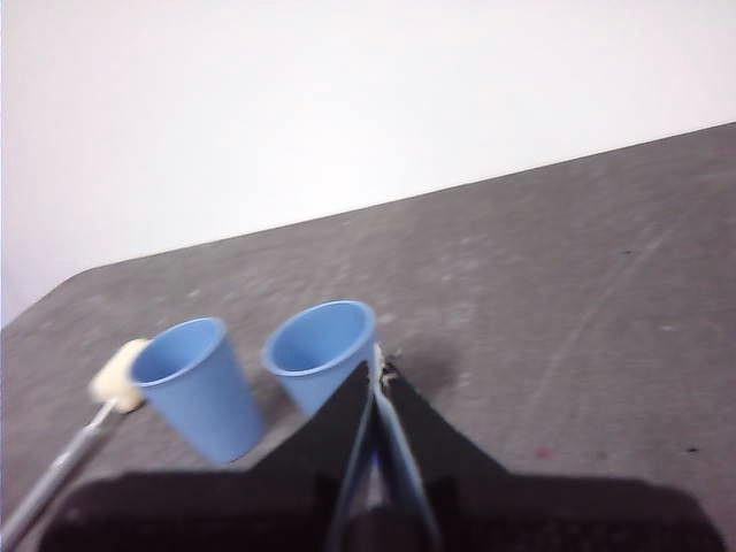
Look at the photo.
1. so where's the handle relative to the camera? x, y, z please, in mm, axes x right, y down, z forward.
(-288, 162, 519)
2. Give the 3D coordinates of the cup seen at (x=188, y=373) relative to the camera origin, in mm, with the axis convention x right, y down, z forward.
(-141, 74, 389)
